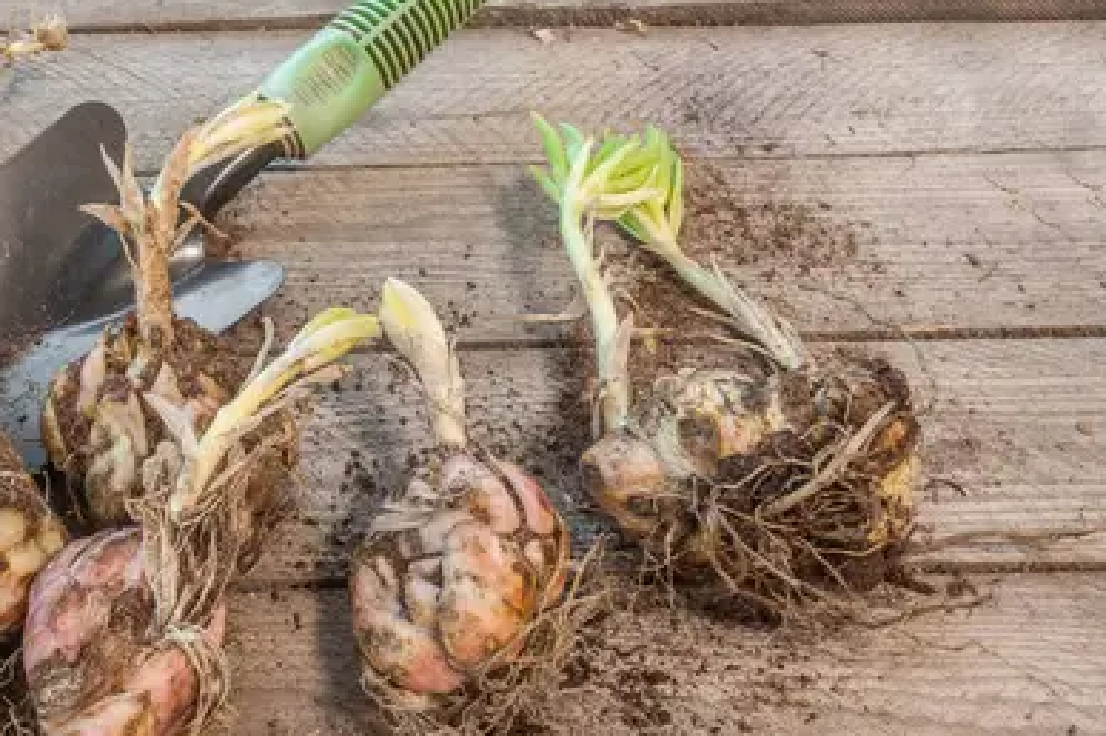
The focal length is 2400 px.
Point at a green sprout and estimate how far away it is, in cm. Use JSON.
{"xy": [580, 209], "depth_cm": 66.7}
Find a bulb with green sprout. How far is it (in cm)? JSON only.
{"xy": [460, 600], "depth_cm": 56.1}
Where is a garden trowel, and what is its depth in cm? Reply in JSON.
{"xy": [84, 261], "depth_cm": 67.5}
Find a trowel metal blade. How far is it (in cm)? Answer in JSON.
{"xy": [4, 269], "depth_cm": 66.7}
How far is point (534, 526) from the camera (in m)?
0.576
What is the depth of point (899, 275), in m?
0.684
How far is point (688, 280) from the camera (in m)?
0.674
